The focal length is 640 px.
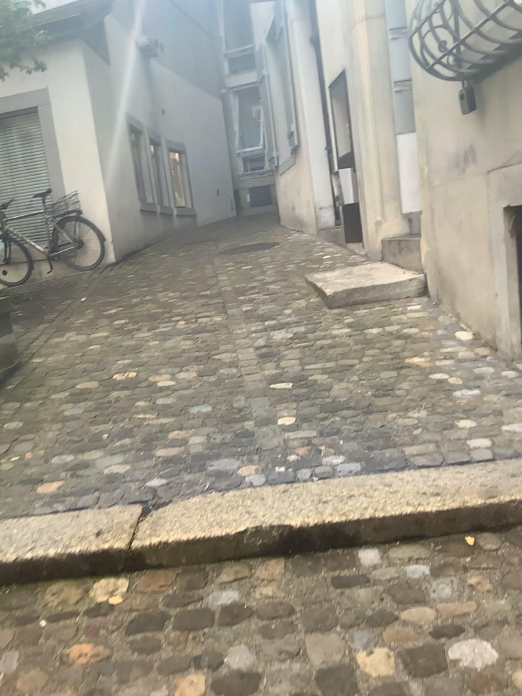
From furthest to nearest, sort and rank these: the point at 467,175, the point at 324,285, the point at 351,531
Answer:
the point at 324,285 > the point at 467,175 > the point at 351,531

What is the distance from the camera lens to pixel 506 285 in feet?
9.90

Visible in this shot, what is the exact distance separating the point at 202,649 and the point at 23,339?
3.13 m

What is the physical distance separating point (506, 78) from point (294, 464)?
1.87 m

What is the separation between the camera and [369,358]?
3320mm

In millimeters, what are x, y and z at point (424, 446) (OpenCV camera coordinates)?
(615, 369, 2423)

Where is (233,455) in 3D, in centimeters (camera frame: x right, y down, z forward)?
(-11, 42, 253)

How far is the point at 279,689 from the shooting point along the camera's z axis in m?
1.56

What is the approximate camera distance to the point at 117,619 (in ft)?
5.98

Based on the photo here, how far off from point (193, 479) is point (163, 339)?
1725 millimetres

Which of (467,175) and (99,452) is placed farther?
(467,175)

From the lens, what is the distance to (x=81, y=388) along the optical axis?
3.37 m

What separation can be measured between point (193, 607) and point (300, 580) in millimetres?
313

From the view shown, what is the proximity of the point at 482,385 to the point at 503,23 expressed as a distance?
4.86 feet

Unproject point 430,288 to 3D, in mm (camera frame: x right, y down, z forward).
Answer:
(1093, -385, 4133)

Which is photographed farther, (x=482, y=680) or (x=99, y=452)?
(x=99, y=452)

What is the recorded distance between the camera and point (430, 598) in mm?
1765

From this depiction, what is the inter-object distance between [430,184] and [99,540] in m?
2.83

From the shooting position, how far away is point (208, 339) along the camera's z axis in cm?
389

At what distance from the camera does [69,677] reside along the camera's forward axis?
5.41 ft

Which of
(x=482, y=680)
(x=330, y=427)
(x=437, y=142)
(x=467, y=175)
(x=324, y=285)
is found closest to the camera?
(x=482, y=680)

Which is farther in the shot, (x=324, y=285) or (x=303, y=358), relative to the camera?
(x=324, y=285)

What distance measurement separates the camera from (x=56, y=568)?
2.04 meters
